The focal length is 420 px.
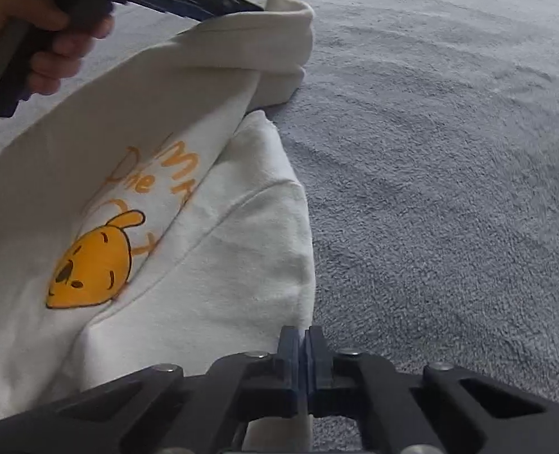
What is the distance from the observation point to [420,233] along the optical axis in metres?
0.190

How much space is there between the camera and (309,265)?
0.178 m

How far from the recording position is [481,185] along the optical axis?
0.201 meters

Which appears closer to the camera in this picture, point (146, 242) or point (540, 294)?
point (540, 294)

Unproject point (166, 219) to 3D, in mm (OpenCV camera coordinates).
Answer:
(-61, -4, 219)

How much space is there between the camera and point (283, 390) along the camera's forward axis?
0.087 meters

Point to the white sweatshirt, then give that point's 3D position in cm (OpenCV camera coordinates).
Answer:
(22, 279), at (-14.3, 2.9, 20.0)

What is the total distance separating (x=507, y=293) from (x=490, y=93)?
0.167m

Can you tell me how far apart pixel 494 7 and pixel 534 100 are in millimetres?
221

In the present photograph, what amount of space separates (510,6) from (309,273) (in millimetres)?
424

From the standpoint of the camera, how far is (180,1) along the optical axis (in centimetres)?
23.3

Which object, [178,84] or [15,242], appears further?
[178,84]

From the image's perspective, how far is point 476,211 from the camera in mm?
190

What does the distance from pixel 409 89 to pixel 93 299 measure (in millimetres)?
244

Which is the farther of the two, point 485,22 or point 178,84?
point 485,22

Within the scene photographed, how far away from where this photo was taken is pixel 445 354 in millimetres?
147

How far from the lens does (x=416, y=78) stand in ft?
0.939

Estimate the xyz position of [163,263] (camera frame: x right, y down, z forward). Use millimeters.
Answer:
(-54, 17, 190)
